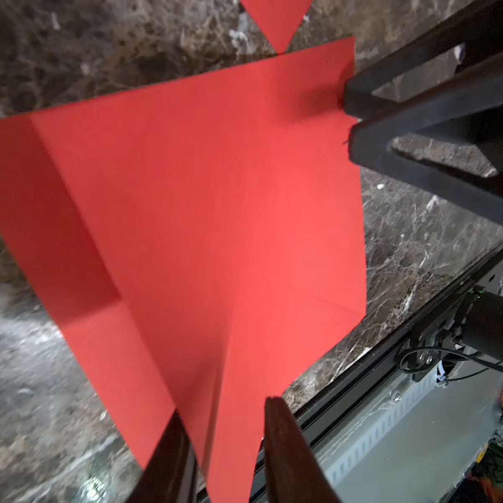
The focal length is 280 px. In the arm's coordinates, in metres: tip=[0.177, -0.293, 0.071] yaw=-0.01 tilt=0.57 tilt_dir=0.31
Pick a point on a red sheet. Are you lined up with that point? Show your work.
Red sheet: pixel (277, 16)
Spot straight below the gripper: (170, 325)
Error right in the image ≈ 0.060 m
Error up in the image ≈ 0.136 m
Image right, in the arm's axes = (cos(yaw), sin(yaw)) = (cos(-0.01), sin(-0.01)) = (1.000, -0.010)
Image up, in the arm's axes = (-sin(yaw), cos(yaw)) = (0.010, 1.000)
Move = error right · image right + error up · image up = 0.060 · (1.000, -0.010) + 0.136 · (0.010, 1.000) = (0.061, 0.135) m
Target = tip + move = (0.177, -0.293) + (0.061, 0.135) = (0.238, -0.158) m
Distance to move = √(0.061² + 0.135²) = 0.148 m
Lined up (within 0.02 m)? 0.148 ≥ 0.02, so no
